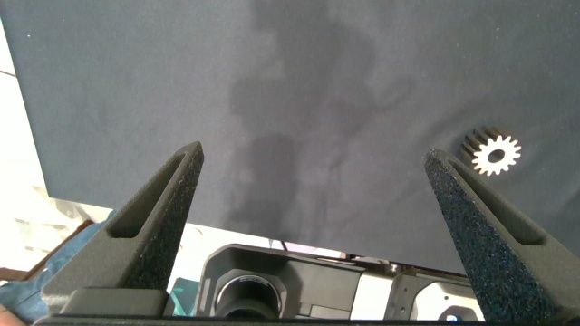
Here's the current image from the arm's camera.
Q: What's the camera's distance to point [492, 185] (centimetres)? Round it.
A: about 32 cm
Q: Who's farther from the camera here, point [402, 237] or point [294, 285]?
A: point [294, 285]
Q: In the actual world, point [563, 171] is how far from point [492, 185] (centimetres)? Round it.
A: about 7 cm
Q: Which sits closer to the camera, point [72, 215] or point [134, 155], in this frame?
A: point [134, 155]
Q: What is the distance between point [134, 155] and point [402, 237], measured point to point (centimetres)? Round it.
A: about 32 cm
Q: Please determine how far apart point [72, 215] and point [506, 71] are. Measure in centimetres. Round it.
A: about 170 cm
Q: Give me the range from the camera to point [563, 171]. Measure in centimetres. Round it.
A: about 30 cm
